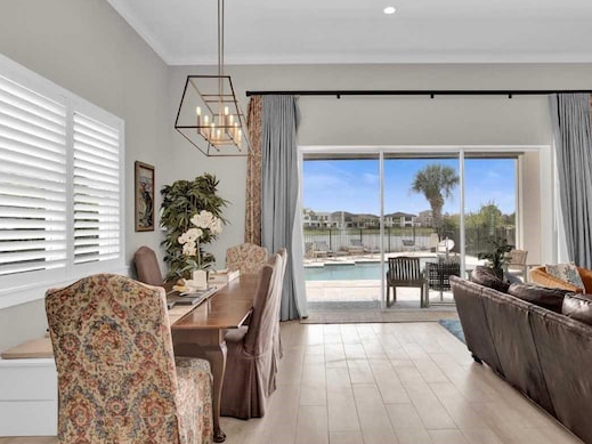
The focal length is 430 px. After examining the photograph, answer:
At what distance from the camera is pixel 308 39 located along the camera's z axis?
17.2 ft

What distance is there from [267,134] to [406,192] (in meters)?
2.11

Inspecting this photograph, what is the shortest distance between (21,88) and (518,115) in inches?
223

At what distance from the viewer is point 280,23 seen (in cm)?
481

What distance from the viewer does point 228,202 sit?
19.2 feet

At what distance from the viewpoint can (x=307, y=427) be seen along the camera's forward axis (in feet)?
8.77

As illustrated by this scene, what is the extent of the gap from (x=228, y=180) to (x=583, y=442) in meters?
4.73

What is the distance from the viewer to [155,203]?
5.38 metres

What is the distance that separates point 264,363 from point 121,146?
284cm

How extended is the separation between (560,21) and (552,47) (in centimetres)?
79

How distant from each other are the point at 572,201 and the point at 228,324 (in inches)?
207

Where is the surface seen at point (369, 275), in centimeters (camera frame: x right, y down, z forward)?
(105, 77, 609)

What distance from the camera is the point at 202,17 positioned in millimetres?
4733

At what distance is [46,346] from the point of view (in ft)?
9.32

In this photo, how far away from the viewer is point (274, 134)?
578 centimetres

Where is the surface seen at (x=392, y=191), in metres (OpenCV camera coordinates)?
(1.38, -0.44, 6.02)

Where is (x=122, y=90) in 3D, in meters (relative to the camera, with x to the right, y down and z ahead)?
(-1.81, -1.37, 4.57)

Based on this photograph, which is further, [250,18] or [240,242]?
[240,242]

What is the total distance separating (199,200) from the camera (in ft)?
17.7

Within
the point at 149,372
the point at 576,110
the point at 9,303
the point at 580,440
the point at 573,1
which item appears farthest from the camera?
the point at 576,110

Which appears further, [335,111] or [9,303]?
[335,111]

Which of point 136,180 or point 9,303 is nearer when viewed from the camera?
point 9,303

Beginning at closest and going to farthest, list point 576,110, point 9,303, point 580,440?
point 580,440
point 9,303
point 576,110
